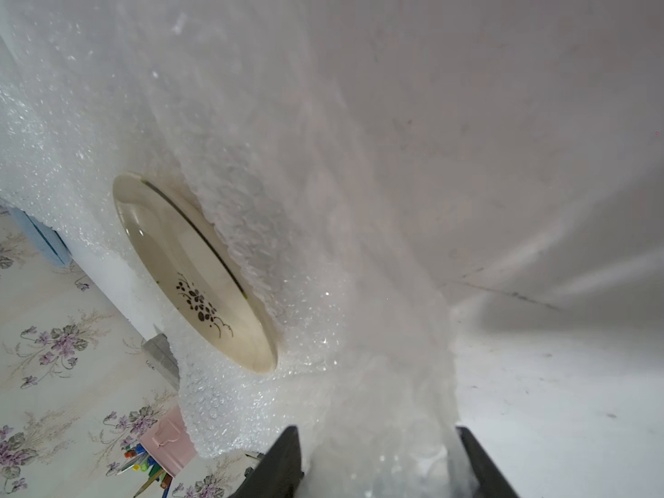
[request] What's the distance between the gripper's fingertips and the cream plate at 197,279? [cm]
[reply] 20.2 cm.
